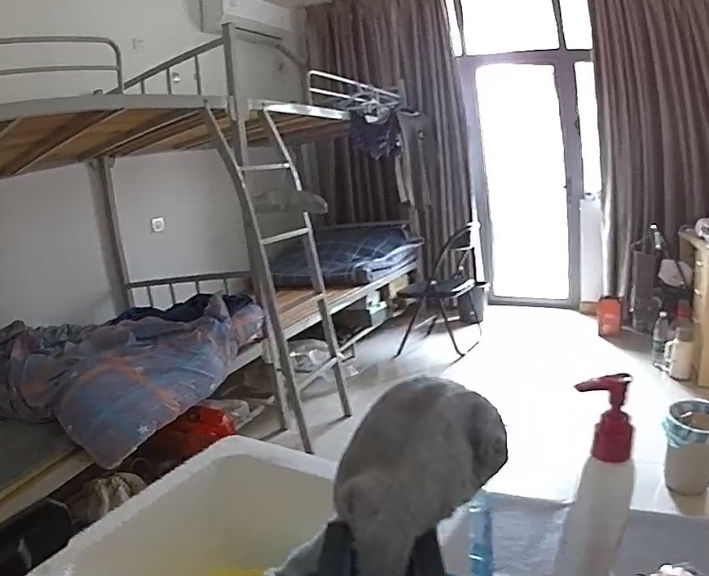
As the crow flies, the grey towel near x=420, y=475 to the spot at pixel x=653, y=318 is 3.31 m.
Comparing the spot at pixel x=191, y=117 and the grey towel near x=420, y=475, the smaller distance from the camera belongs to the grey towel near x=420, y=475.
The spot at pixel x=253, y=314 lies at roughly 2.07 m from the camera.
